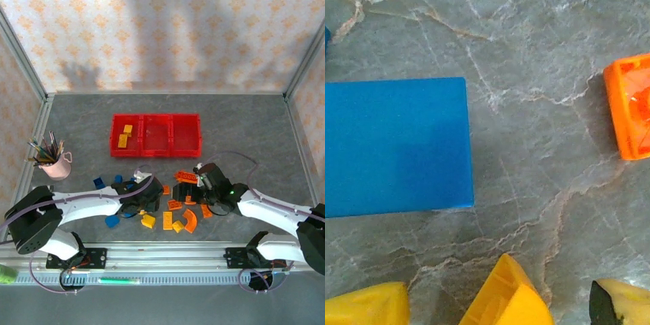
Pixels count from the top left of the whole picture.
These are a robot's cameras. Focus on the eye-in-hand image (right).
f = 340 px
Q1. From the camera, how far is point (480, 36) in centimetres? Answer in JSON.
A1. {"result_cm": 11.4}

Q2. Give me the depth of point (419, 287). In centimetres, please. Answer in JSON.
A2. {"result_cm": 11.1}

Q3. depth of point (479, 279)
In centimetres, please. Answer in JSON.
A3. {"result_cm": 11.3}

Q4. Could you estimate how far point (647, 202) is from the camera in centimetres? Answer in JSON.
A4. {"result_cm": 11.9}

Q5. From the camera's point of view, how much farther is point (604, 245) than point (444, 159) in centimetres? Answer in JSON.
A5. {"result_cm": 3.6}

